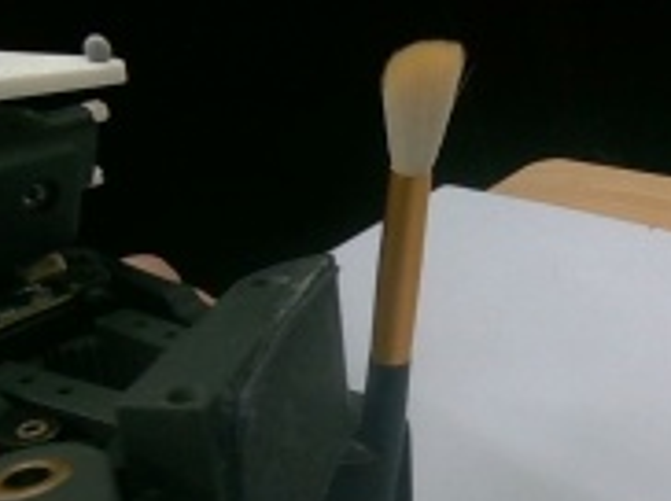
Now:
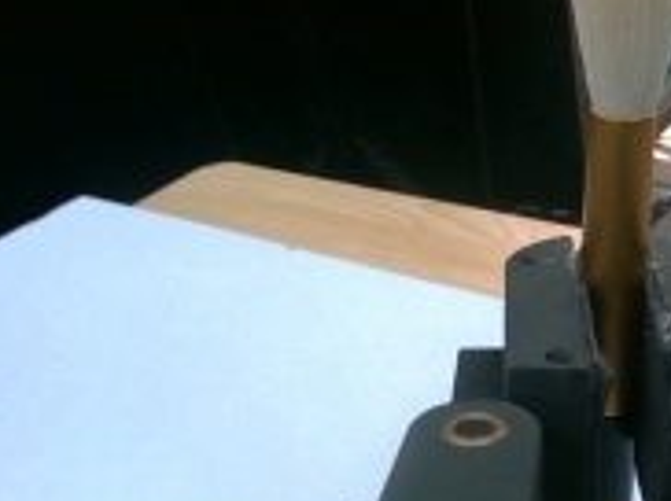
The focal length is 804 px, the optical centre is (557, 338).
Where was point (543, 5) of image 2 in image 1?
out of view
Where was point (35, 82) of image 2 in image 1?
[341, 97]
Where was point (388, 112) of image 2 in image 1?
[631, 124]
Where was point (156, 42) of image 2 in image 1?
hidden
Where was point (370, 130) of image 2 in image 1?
[611, 141]
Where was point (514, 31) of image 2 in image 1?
out of view
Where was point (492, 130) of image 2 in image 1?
out of view
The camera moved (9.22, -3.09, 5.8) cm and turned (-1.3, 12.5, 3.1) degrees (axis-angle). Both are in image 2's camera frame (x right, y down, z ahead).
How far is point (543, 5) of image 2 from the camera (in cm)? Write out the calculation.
Match in image 1: out of view, so can't triangulate
Depth ≈ 135.7 cm
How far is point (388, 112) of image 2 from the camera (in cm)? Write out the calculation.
Match in image 1: (631, 124)
Lens distortion: small
Corrected for the turn = (631, 124) rotated by (1.3, -12.5, -3.1) degrees = (442, 104)
Parallax in x = 442 − 388 = 54 px
Pixels from centre = 442 − 557 = -115 px
Depth = (focal length × move right − pixels from centre × move ahead) ÷ parallax = (804 × 9.22 − (-115) × 5.8) ÷ 54 = (7412.88 − (-667)) ÷ 54 = 8079.88 ÷ 54 = 149.6 cm
